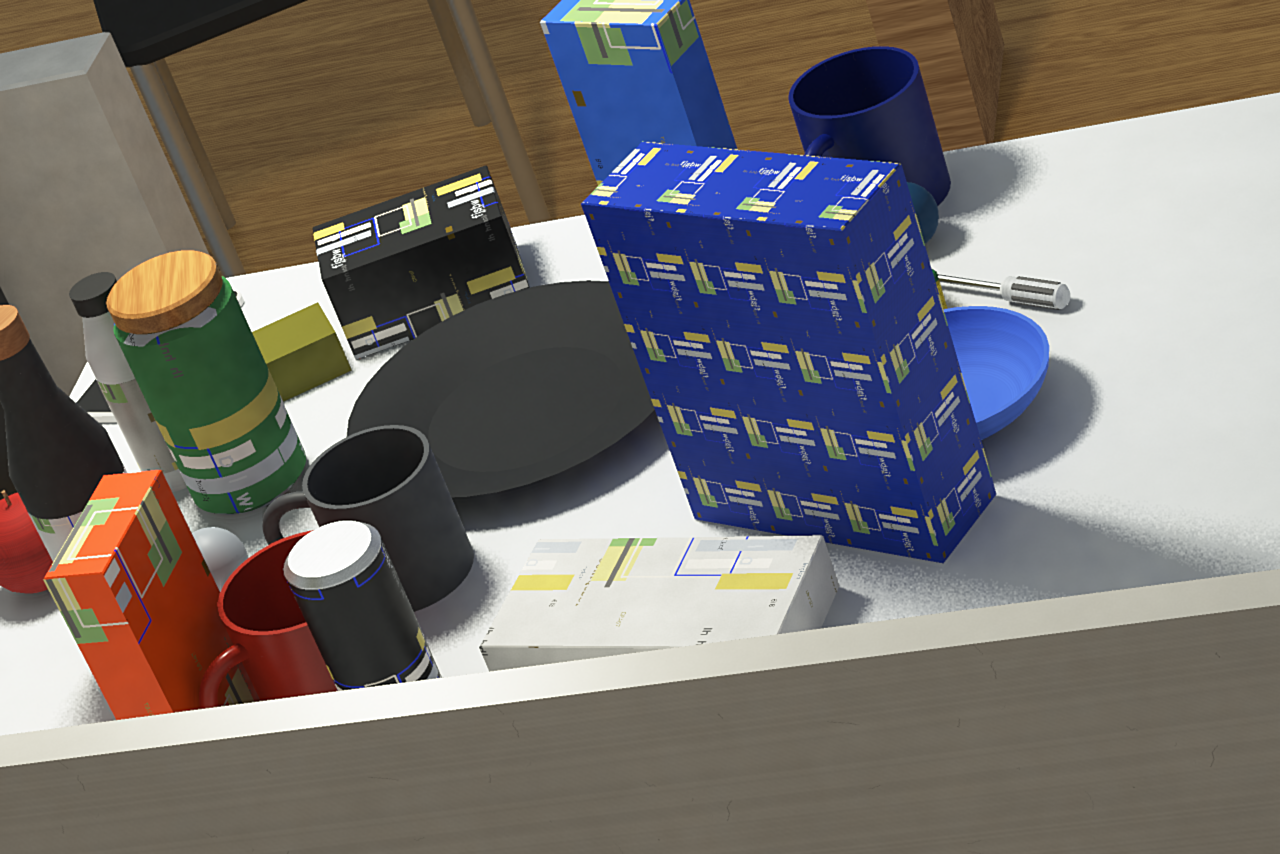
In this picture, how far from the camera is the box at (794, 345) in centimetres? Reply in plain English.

156 cm from the camera.

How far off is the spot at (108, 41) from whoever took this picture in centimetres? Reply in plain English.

Around 341 cm.

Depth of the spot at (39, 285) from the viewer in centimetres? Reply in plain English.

The spot at (39, 285) sits about 354 cm away.

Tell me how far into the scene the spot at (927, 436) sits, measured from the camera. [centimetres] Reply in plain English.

Around 157 cm.

